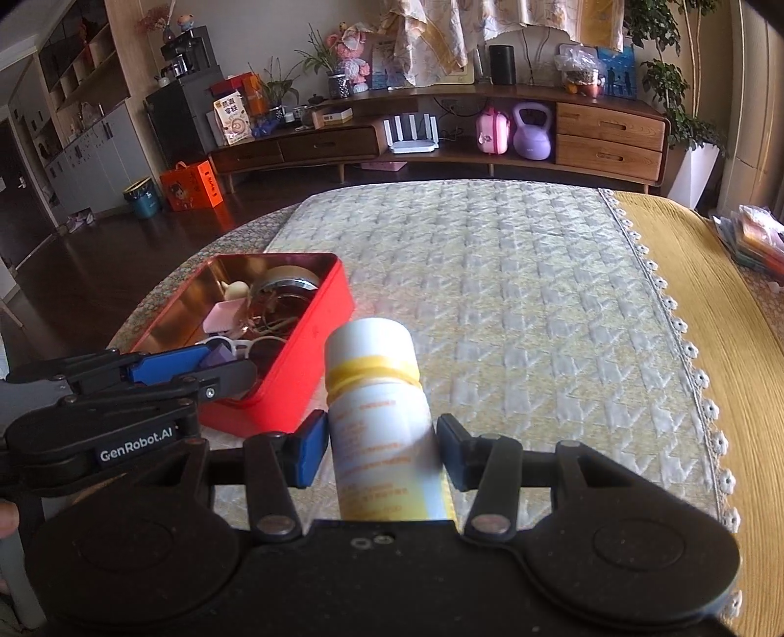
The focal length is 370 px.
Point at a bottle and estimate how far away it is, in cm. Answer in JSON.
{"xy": [385, 445], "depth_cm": 11.7}
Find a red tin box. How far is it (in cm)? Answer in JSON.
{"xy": [276, 405], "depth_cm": 26.3}
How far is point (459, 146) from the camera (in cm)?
160.7
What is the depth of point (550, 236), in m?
0.426
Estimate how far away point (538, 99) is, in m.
1.218
